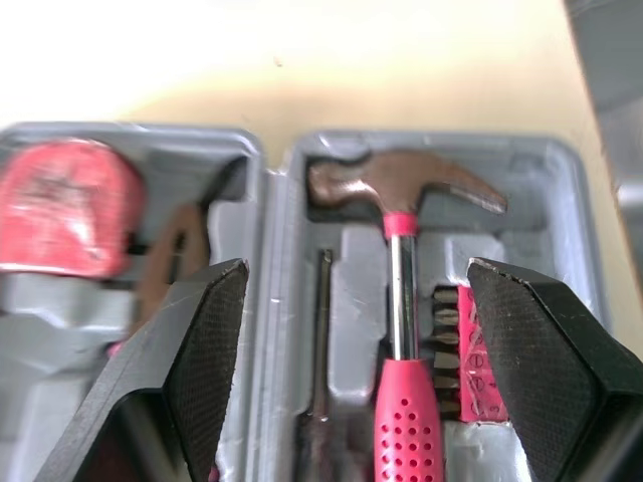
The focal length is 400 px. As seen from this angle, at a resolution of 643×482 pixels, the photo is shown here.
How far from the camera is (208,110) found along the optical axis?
194mm

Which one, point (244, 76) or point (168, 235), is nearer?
point (168, 235)

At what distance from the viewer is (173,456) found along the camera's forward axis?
0.209 ft

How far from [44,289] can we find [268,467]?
0.351ft

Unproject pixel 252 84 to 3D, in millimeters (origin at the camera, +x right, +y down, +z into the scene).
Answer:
(-35, -79, 198)

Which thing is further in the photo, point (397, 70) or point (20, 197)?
point (397, 70)

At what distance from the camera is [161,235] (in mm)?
157

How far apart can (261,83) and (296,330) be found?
12.7cm

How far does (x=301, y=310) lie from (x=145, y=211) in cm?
8.0

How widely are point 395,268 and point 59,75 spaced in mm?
197

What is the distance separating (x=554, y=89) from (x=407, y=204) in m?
0.11

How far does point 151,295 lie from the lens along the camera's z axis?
0.15 m

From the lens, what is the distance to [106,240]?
15.1 cm

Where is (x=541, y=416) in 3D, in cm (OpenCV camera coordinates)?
(3.9, 3.2, 7.0)

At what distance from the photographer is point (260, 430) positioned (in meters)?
0.13

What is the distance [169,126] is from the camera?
0.541 ft

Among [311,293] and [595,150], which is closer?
[311,293]

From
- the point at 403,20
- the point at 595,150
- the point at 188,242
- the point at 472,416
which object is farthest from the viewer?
the point at 403,20

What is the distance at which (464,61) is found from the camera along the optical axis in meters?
0.20

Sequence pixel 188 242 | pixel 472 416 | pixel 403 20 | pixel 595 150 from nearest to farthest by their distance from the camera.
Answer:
pixel 472 416 < pixel 188 242 < pixel 595 150 < pixel 403 20

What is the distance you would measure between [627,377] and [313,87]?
17.7 cm

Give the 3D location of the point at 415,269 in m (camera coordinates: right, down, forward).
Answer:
(0.035, 0.011, 0.151)

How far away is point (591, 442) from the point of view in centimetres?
6.0
